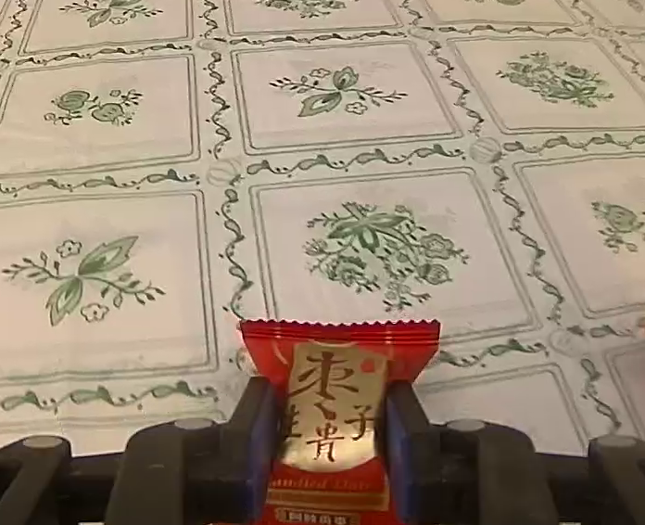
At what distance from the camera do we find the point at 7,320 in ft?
0.652

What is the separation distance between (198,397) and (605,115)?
210 mm

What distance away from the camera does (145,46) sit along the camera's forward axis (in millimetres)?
296

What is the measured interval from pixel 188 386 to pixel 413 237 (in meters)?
0.091

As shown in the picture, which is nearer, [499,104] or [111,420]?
[111,420]

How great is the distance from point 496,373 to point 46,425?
12.9 centimetres

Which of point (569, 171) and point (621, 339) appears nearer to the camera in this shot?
point (621, 339)

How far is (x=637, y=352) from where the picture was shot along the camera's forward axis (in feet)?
0.672

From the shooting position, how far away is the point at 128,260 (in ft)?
0.716

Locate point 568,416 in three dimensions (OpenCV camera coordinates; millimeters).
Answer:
(71, 45, 189)

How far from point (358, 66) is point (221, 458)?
0.745ft

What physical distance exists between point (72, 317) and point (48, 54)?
0.152 meters

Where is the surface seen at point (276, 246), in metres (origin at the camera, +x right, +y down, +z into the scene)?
(-0.015, -0.005, 0.225)

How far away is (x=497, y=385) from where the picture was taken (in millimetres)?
196

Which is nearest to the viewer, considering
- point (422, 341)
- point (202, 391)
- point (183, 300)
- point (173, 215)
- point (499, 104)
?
point (422, 341)

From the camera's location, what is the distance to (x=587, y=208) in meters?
0.246

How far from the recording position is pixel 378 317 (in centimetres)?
21.0

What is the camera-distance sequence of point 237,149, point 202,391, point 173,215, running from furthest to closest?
point 237,149 > point 173,215 > point 202,391

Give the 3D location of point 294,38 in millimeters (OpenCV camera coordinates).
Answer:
(-13, -103, 307)

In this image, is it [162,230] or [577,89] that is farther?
[577,89]

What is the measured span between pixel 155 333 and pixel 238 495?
114 mm

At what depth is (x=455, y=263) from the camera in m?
0.226

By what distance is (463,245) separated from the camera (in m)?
0.231
